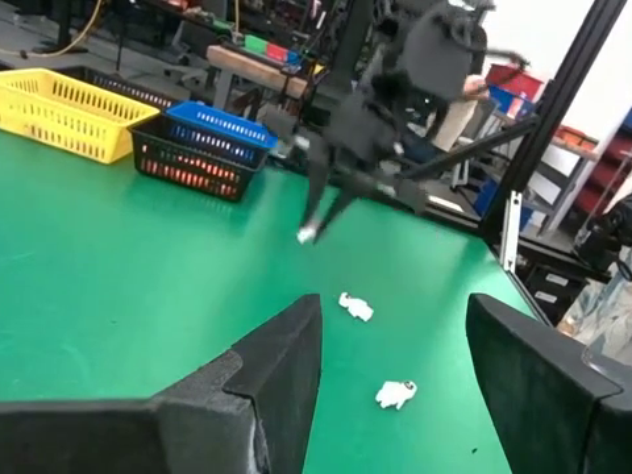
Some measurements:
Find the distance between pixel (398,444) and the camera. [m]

0.302 m

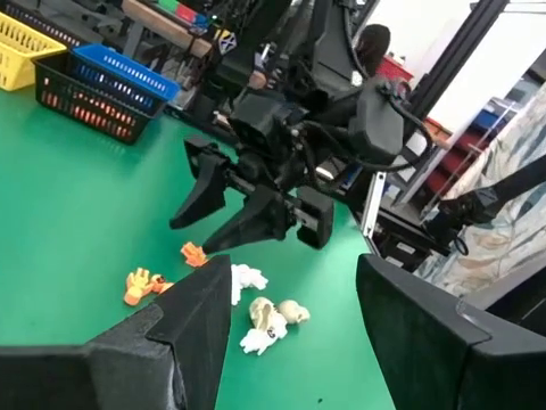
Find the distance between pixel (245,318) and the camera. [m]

0.348 m

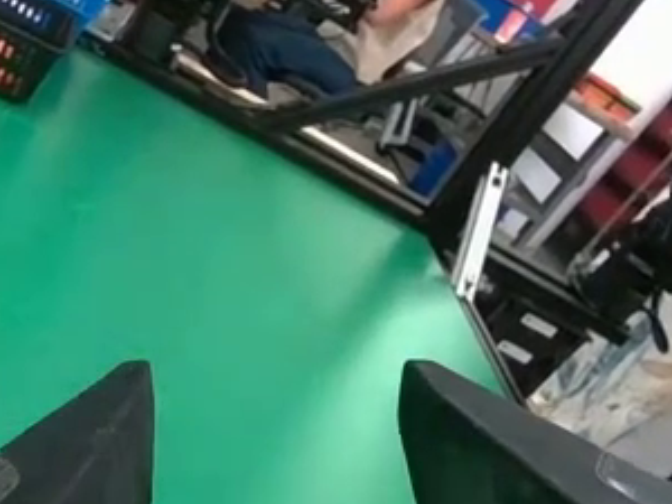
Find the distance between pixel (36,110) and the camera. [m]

0.520 m

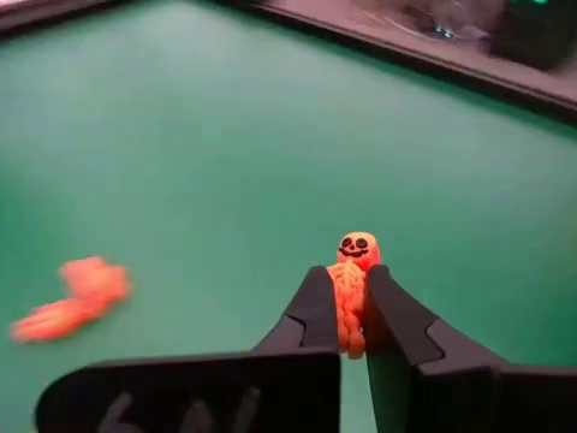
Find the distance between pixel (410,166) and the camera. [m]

0.317 m

